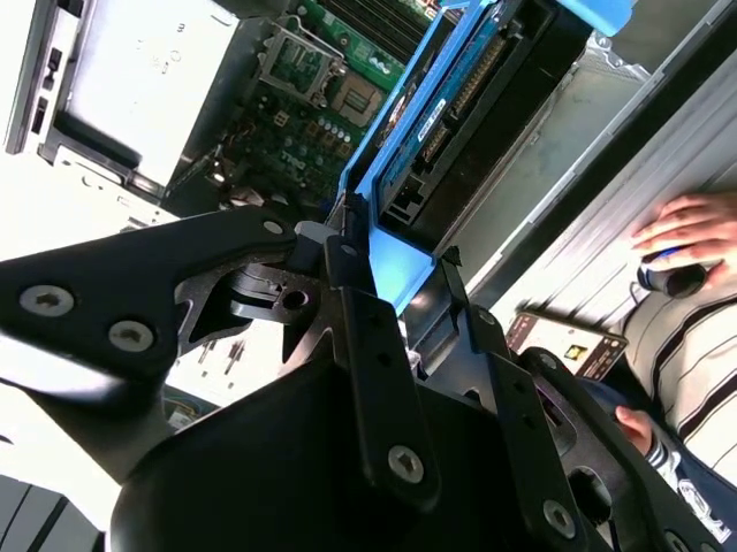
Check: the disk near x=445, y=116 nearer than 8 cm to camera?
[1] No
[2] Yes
[1] No
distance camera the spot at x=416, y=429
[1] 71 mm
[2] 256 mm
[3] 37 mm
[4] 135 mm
[1] 71 mm
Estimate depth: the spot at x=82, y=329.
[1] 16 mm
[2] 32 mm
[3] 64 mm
[3] 64 mm
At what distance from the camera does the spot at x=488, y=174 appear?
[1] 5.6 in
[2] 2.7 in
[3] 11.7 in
[1] 5.6 in
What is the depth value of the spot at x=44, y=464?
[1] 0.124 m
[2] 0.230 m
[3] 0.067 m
[3] 0.067 m
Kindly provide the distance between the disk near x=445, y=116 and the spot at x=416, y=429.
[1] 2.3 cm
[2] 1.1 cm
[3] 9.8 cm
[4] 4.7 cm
[3] 9.8 cm
